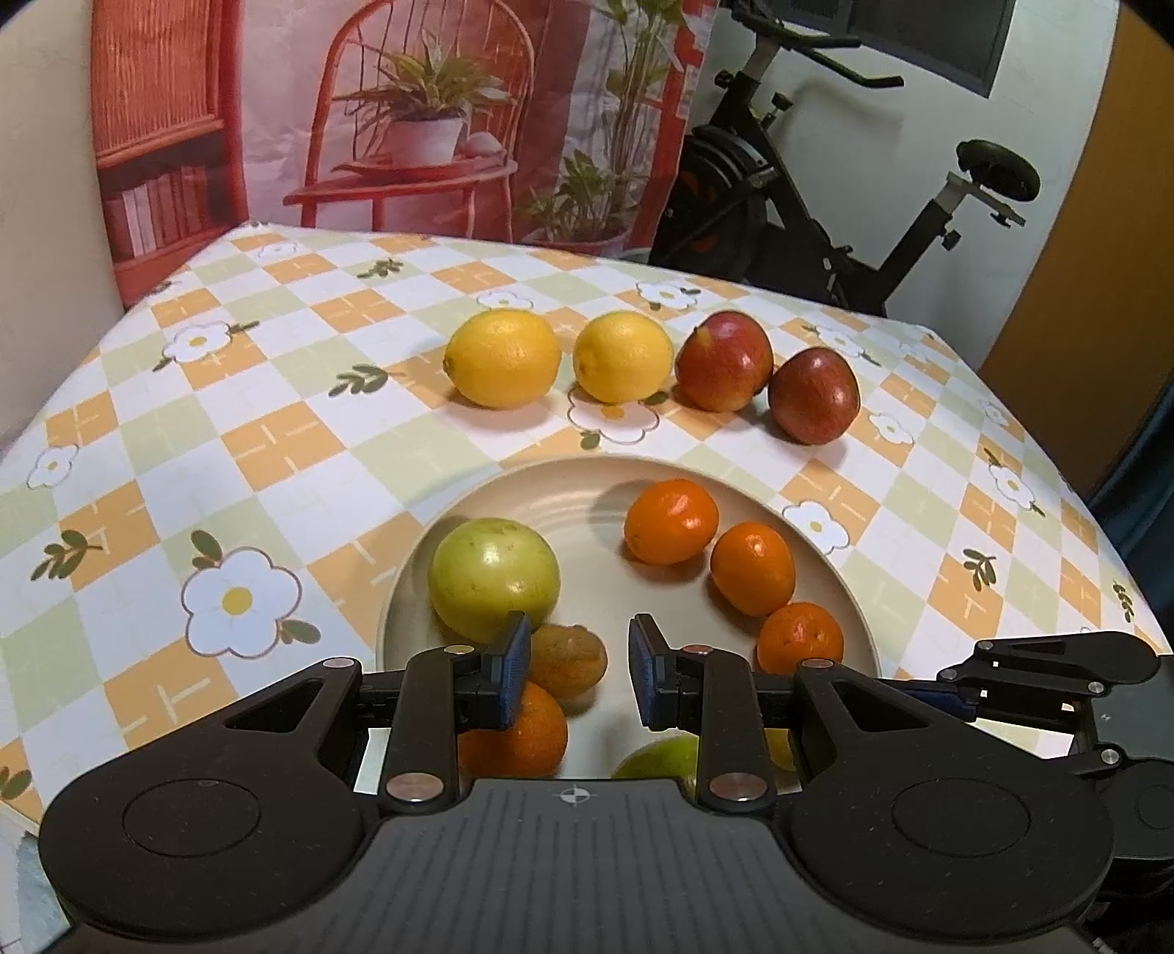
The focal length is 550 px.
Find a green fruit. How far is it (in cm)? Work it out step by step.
Position in the image: (491, 568)
Edge pixels: (430, 597), (555, 556)
Size in the image = √((555 − 430)² + (597 − 556)²) = 132 px
Real size ≈ 4.6 cm
Distance = focal length × real size / size in the image = 550 × 4.6 / 132 = 19.2 cm
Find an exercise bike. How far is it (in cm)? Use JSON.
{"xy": [715, 230], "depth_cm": 128.7}
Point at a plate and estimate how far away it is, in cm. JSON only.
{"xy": [577, 501], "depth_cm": 25.2}
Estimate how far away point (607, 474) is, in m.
0.255
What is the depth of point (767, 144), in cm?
109.0
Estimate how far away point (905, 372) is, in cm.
46.7
